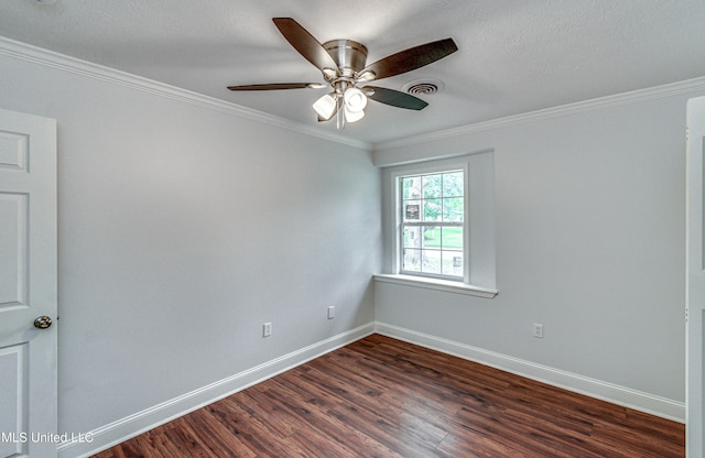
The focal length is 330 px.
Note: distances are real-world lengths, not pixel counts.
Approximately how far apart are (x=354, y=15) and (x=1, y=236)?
6.97 feet

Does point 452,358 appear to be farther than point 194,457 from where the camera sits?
Yes

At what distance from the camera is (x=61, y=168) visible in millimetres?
1949

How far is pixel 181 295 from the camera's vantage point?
2.47m

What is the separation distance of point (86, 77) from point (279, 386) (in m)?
2.68

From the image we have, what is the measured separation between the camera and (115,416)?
2148mm

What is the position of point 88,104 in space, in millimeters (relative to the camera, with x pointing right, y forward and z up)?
(-1659, 2053, 786)

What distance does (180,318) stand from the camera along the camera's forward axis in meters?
2.46

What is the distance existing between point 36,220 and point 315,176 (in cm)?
221

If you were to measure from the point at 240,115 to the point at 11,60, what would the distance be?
4.48 ft

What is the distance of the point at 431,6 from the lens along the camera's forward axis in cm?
149

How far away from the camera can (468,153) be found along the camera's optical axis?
137 inches

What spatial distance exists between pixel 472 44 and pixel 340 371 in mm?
2852

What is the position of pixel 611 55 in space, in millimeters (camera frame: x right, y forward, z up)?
(1527, 1922, 1021)

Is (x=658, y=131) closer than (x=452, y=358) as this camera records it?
Yes

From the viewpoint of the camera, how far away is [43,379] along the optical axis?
5.92ft

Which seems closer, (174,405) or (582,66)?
(582,66)

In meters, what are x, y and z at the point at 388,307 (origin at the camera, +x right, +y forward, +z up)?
(0.45, 4.12, -0.99)

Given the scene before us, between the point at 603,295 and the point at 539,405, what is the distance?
3.37 feet

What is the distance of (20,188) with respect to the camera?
1742mm

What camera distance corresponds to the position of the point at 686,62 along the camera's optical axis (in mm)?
2002

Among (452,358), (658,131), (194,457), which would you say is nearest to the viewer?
(194,457)

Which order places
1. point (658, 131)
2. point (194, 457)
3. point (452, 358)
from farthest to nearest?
point (452, 358) > point (658, 131) > point (194, 457)
